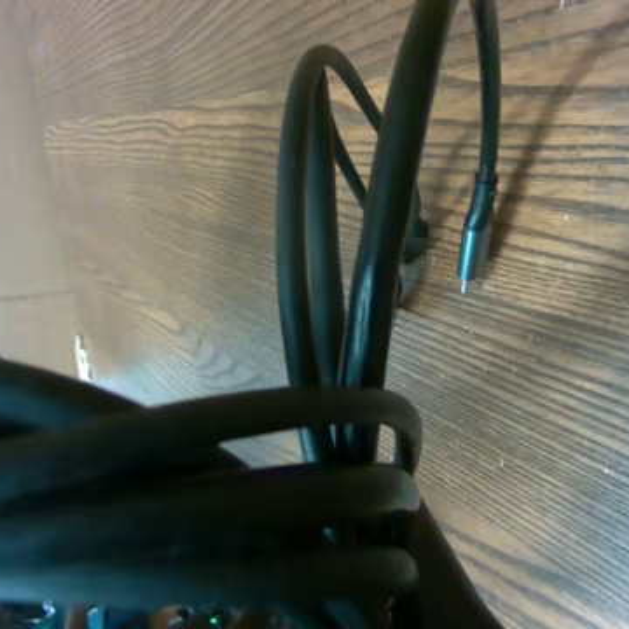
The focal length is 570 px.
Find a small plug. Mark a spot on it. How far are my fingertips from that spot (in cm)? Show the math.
Where the fingertips would meet: pixel (385, 519), depth ~ 9.5 cm
Small plug: pixel (479, 219), depth ~ 18.1 cm
Forward = object depth - fingertip depth = 18.1 - 9.5 = 8.6 cm
Right of the fingertips ~ 3.0 cm
Down from the fingertips ~ -6.4 cm
Distance = sqrt(forward**2 + right**2 + down**2) = sqrt(8.6**2 + 3.0**2 + (-6.4)**2) = 11.1 cm
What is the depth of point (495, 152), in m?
0.17
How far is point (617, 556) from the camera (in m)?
0.17
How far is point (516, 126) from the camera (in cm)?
16.9
